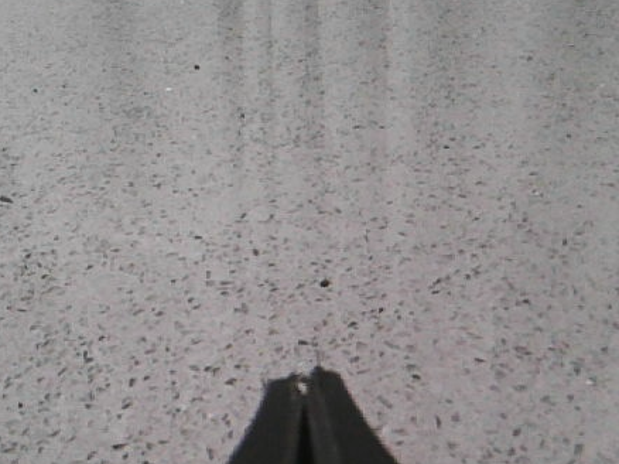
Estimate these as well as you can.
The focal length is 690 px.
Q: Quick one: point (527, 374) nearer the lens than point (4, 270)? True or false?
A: true
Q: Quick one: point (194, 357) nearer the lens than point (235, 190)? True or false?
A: true
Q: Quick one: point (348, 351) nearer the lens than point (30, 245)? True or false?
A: true
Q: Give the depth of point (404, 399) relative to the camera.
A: It's about 17.0 centimeters away.
